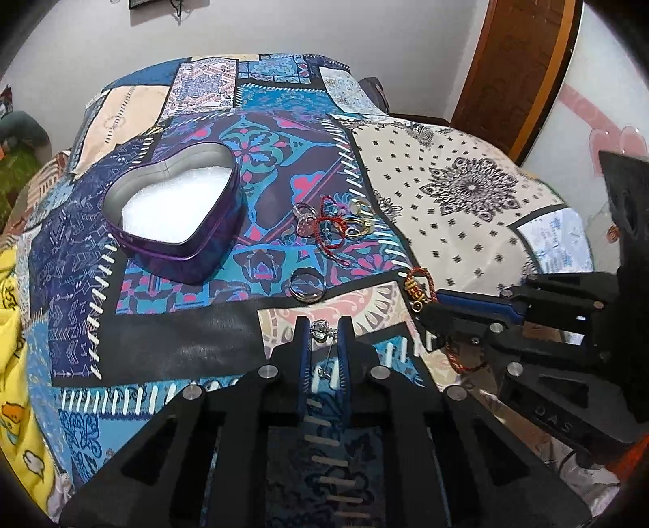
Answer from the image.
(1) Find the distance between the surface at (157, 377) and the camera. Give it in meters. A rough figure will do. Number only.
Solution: 0.09
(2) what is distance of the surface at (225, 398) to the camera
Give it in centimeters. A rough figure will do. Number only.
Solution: 7
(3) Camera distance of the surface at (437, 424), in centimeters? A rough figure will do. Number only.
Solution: 6
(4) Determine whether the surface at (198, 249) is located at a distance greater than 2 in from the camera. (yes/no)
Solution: yes
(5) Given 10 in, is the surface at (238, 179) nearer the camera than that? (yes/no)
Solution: yes
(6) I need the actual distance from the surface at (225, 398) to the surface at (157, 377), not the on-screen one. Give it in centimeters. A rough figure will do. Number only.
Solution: 5
